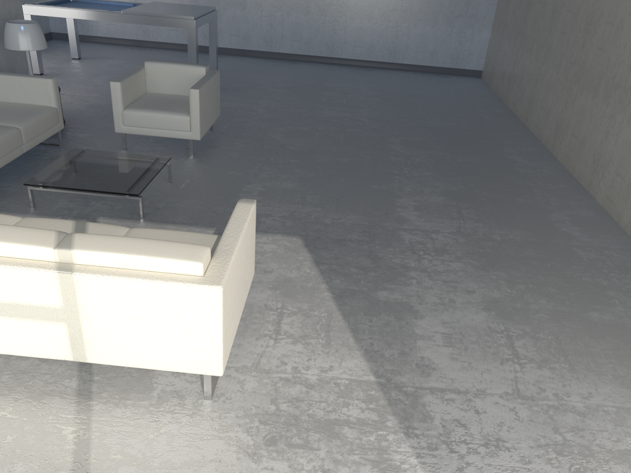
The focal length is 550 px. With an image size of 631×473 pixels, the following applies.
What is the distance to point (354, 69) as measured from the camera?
8648 millimetres

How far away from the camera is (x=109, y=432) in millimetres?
2131

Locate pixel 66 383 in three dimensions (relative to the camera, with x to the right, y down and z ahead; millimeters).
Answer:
(-1064, 629, 2338)

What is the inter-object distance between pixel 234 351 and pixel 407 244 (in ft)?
5.09

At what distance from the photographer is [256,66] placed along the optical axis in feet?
27.4

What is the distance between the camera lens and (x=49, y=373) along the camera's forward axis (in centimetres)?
238

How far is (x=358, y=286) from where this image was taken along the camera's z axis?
3.17m

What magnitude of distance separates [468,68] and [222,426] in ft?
26.2

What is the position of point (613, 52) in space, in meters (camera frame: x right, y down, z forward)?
(2.49, -1.54, 4.56)

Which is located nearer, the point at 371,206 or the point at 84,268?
the point at 84,268

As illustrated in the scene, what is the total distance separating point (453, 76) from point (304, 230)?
6.06 metres

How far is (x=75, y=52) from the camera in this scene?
25.5ft

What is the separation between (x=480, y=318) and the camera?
2984mm

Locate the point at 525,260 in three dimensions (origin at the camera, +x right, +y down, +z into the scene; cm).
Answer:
(138, 16, 359)

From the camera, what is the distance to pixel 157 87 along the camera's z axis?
5.11 m

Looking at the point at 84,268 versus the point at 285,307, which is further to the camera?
the point at 285,307

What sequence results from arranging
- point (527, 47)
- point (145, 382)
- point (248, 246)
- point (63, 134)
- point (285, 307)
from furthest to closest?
point (527, 47) → point (63, 134) → point (285, 307) → point (248, 246) → point (145, 382)

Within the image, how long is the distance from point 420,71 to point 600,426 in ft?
24.3

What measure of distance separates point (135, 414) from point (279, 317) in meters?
0.89

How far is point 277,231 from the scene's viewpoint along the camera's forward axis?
369cm

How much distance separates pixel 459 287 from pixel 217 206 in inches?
70.7

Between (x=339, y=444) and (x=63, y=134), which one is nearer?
(x=339, y=444)

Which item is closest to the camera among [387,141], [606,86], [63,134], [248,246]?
[248,246]
